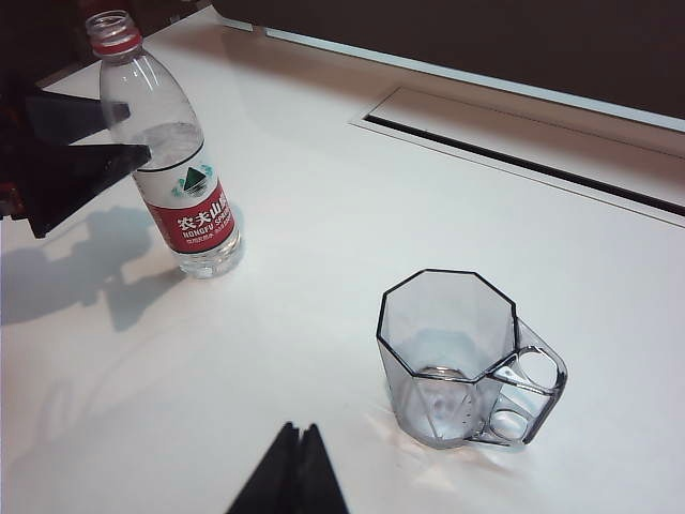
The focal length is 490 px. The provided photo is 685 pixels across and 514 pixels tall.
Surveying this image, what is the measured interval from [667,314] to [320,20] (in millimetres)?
608

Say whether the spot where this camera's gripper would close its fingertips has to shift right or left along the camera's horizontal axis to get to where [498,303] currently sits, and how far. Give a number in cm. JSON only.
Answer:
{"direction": "right", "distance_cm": 9.8}

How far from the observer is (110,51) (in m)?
0.318

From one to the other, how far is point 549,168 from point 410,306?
0.971 feet

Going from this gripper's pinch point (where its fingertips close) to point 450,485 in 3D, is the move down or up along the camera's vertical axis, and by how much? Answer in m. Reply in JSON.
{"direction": "down", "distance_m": 0.110}

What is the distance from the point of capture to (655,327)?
0.380 metres

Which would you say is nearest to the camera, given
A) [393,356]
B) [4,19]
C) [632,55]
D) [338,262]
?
[393,356]

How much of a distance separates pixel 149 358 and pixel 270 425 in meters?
0.125

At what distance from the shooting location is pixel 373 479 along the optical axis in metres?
0.320

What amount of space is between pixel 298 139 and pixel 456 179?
208 millimetres

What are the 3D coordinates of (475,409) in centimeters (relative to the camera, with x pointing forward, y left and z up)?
(28.9, -7.5, -9.1)

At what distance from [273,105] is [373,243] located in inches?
12.23

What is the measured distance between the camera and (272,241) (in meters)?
0.486

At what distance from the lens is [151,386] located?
0.384 m

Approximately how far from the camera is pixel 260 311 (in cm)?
42.6

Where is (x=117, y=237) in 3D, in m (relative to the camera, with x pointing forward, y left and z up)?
(0.512, 0.242, 0.019)

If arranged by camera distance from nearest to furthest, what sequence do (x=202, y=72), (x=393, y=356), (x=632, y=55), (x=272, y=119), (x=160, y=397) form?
(x=393, y=356), (x=160, y=397), (x=632, y=55), (x=272, y=119), (x=202, y=72)

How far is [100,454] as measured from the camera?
1.145ft

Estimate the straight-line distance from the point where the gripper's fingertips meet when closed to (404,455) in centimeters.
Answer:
25.7

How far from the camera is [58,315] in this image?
443 mm

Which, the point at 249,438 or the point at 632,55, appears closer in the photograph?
the point at 249,438

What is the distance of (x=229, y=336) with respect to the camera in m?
0.409

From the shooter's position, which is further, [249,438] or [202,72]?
[202,72]

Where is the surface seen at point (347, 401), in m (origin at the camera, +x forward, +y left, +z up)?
(0.359, 0.001, -0.107)

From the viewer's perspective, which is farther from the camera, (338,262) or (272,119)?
(272,119)

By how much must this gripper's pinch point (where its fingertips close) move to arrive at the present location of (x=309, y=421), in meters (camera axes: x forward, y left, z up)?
(0.256, 0.019, -0.082)

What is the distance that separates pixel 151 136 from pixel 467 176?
0.323 m
